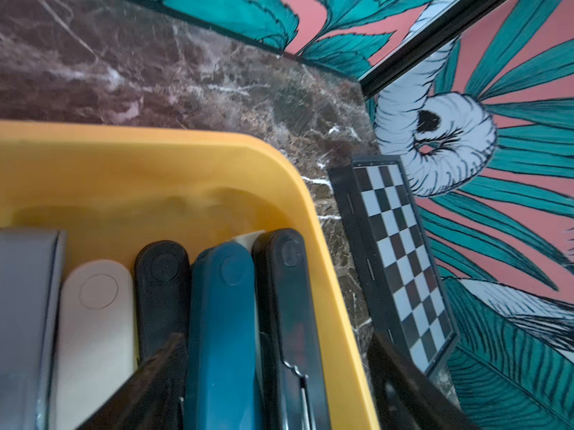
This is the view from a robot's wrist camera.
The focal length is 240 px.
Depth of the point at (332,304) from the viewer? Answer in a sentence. Seen from the camera, the point at (332,304) lies at a depth of 0.167 m.
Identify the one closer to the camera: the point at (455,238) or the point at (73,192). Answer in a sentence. Of the point at (455,238) and the point at (73,192), the shallower in depth is the point at (73,192).
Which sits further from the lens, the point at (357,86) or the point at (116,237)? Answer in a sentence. Between the point at (116,237) and the point at (357,86), the greater distance from the camera belongs to the point at (357,86).
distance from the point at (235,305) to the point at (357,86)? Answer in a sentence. The straight-line distance between the point at (235,305) and the point at (357,86) is 0.421 m.
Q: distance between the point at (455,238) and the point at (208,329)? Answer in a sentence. The vector from the point at (455,238) to the point at (208,329) has a length of 0.449 m.
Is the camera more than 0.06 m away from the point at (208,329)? yep
